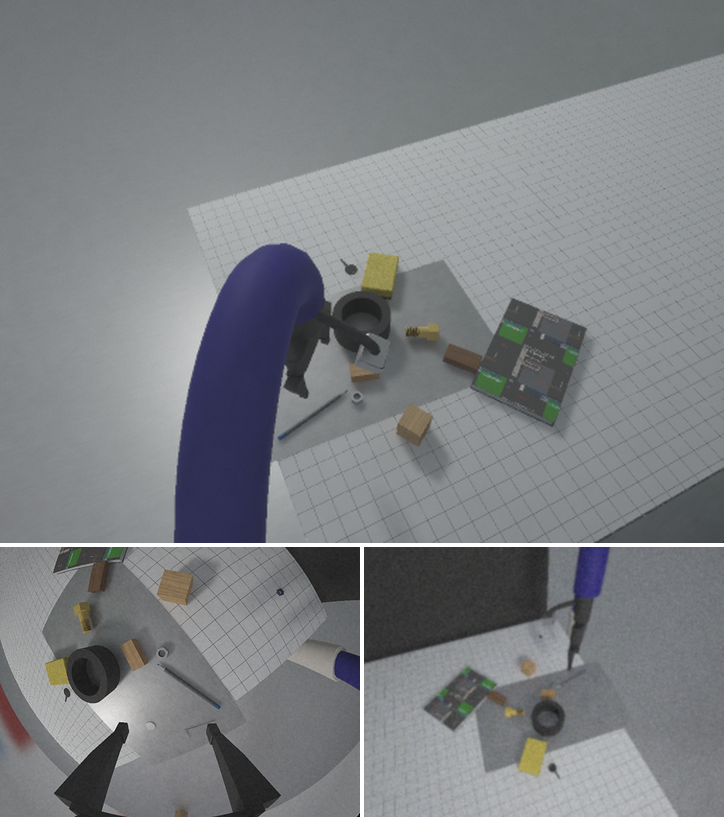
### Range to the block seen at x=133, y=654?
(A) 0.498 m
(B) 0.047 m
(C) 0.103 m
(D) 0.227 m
(D) 0.227 m

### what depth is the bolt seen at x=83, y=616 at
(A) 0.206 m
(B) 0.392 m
(A) 0.206 m

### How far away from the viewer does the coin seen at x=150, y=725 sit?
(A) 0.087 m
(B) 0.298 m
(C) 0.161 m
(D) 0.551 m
(B) 0.298 m

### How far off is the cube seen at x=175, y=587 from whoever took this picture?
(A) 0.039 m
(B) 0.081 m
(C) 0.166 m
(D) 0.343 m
(C) 0.166 m

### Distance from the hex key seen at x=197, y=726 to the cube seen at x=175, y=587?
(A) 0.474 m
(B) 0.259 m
(B) 0.259 m

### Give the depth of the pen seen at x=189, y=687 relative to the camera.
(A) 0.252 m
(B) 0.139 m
(A) 0.252 m

